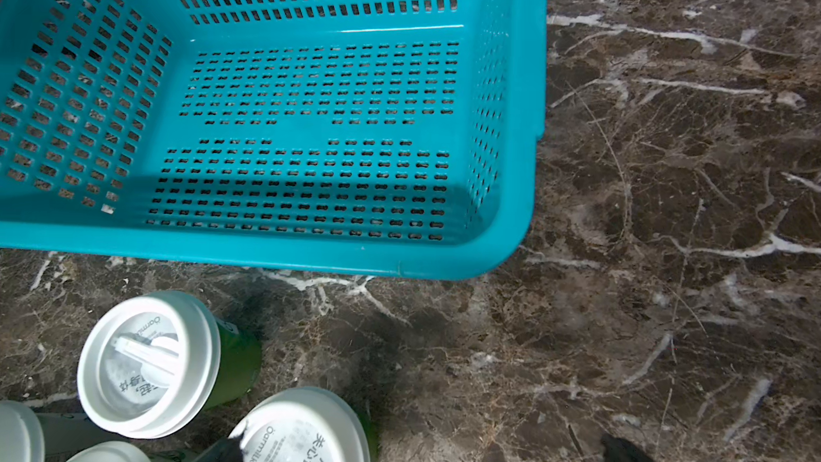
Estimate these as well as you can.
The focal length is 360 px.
Question: If you counted objects on each side of the photo's vertical midline, which side's count, left or right, would leave out the yogurt cup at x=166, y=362?
Answer: right

Question: If a curtain were drawn across the photo starting from the right edge, would the basket at x=265, y=94 be hidden before the centre is?
Answer: no

Question: Seen from the camera, would moving rightward make the gripper's sideways miss of the yogurt cup worse?
Answer: yes

